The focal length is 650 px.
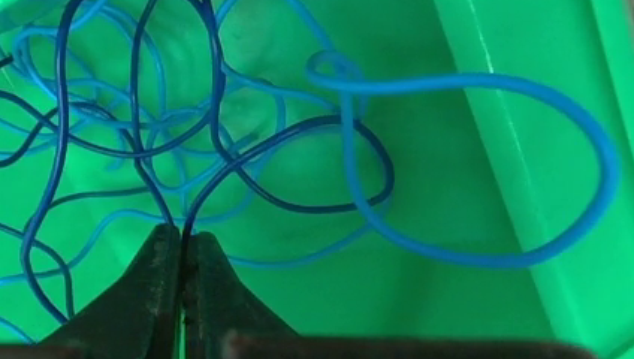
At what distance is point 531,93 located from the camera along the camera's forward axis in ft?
0.327

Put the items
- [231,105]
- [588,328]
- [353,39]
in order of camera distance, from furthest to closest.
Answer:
[231,105] > [353,39] > [588,328]

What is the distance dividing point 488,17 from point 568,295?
0.162 feet

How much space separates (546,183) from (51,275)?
13.8cm

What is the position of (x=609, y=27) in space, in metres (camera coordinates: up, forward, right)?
(0.022, 0.101, 0.041)

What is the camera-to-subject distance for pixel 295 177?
17.8cm

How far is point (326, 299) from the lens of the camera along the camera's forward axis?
19.4 centimetres

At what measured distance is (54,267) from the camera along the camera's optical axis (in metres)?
0.183

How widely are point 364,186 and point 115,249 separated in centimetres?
8.2

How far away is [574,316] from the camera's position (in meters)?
0.117

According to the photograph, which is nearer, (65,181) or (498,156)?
(498,156)

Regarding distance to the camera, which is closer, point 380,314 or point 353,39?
point 353,39

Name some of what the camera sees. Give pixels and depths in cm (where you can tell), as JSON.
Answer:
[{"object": "dark blue strand", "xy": [62, 83]}, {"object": "green bin", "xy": [485, 23], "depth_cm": 9.5}]

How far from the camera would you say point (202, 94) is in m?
0.171

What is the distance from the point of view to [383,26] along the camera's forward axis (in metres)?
0.145

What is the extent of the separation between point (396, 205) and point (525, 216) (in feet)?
0.207

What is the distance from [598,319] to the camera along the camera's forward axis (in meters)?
0.119

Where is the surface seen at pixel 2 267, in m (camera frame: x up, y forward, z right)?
(-0.025, 0.169, -0.088)
